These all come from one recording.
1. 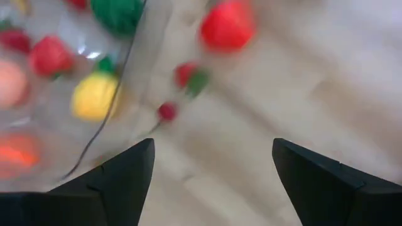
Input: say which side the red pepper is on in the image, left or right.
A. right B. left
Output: B.
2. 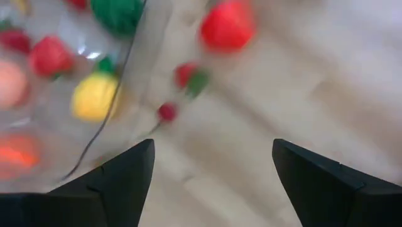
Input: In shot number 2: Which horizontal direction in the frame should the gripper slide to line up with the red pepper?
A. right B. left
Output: B.
